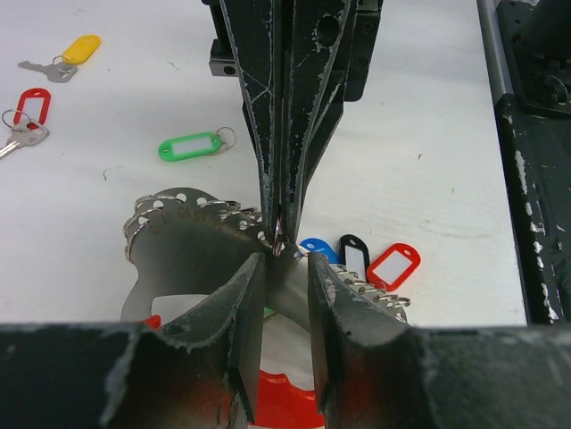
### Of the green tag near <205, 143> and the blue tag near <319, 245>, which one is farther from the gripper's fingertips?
the green tag

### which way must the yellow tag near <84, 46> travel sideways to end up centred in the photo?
right

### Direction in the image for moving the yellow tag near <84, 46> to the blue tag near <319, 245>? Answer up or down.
down

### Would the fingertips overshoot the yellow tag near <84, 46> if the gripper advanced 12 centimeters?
no

